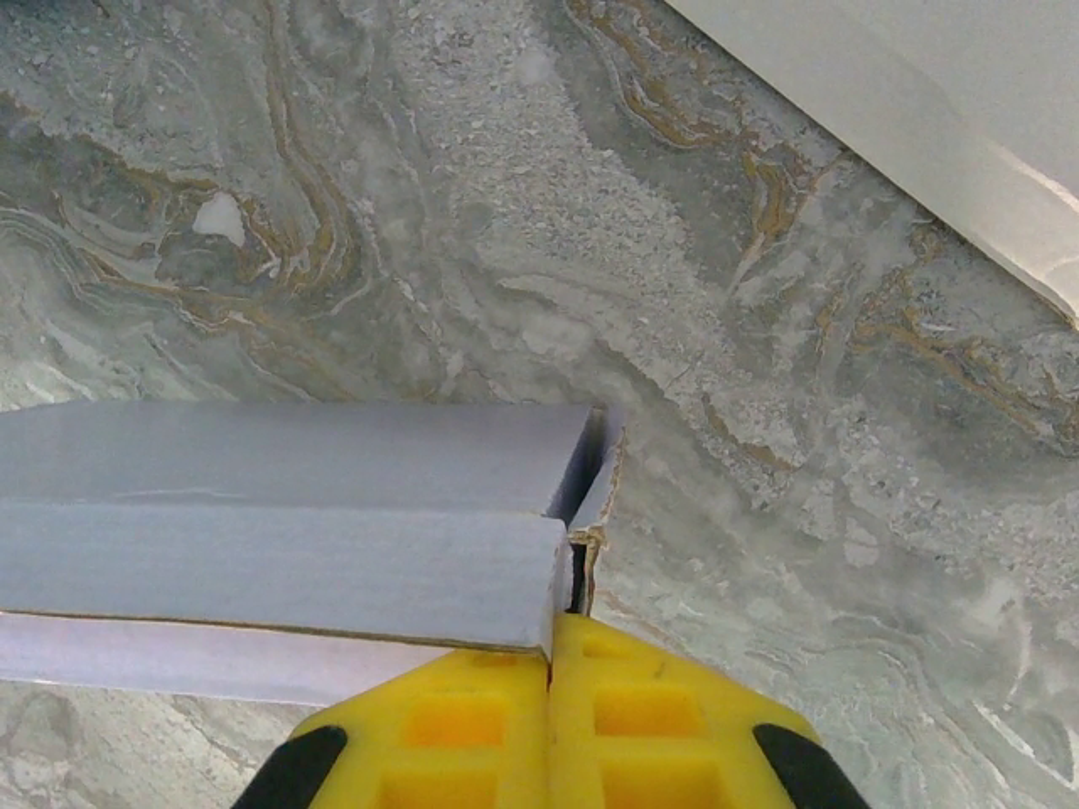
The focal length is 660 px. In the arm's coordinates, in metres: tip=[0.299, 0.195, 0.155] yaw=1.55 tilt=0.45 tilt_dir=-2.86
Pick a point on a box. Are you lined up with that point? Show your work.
Box: at (402, 551)
Spot straight below the gripper: (603, 501)
Gap right in the image ~ -0.019 m
Gap up in the image ~ 0.016 m, ignoring height (the point only appears below the landing spot because of the viewpoint)
Image right, in the arm's axes = (cos(yaw), sin(yaw)) = (cos(1.55), sin(1.55)) = (0.021, 1.000)
Image up, in the arm's axes = (-sin(yaw), cos(yaw)) = (-1.000, 0.021)
Move = gap right * image right + gap up * image up = -0.019 * (0.021, 1.000) + 0.016 * (-1.000, 0.021) = (-0.016, -0.019) m
New position = tip + move = (0.299, 0.195) + (-0.016, -0.019) = (0.283, 0.176) m
Length of the move = sqrt((-0.016)**2 + (-0.019)**2) = 0.025 m
Lined up (within 0.02 m)? 0.025 >= 0.02, so no
